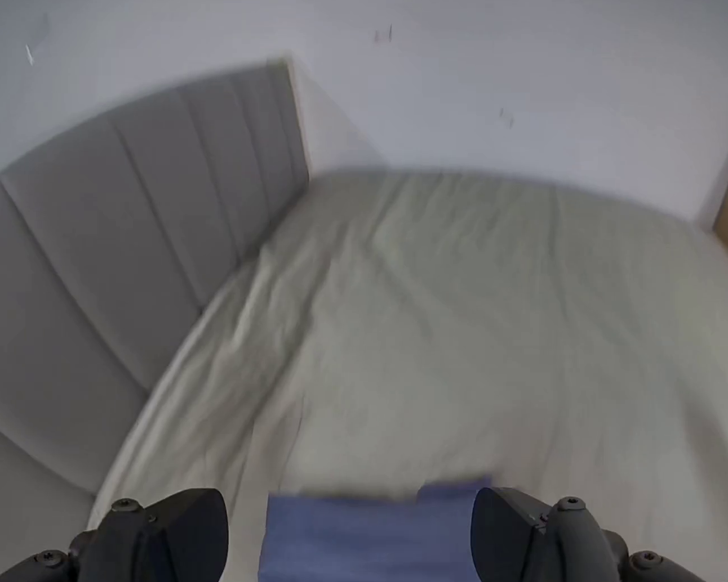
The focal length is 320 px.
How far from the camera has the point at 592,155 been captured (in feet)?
2.535

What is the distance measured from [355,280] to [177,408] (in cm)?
32.6

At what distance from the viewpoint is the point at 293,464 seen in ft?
0.951

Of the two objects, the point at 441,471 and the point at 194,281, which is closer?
the point at 441,471

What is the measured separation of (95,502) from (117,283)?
0.280 m

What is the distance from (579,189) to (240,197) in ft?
3.037

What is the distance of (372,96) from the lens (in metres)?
0.827

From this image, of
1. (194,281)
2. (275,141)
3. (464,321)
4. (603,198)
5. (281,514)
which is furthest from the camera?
(603,198)

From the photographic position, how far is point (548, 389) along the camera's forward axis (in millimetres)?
331

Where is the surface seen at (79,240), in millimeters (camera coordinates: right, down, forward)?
(-310, -72, 260)

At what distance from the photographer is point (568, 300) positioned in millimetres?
443

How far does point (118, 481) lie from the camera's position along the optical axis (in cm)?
26.5

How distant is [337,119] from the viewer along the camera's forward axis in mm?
885

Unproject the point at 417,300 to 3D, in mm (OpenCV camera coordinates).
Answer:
(78, 13, 464)

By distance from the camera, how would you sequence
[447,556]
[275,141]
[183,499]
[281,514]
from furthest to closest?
[275,141] > [281,514] > [447,556] > [183,499]

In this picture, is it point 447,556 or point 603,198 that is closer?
point 447,556

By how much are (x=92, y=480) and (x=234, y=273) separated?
1.398 feet

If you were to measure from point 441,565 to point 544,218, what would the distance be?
27.58 inches

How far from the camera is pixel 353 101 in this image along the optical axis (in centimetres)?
84.6

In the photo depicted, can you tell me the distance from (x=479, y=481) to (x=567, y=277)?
39.1 centimetres

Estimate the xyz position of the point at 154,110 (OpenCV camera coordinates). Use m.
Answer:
(-0.284, -0.269, 0.344)

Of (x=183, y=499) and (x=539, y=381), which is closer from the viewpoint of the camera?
(x=183, y=499)

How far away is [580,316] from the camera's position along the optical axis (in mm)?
416
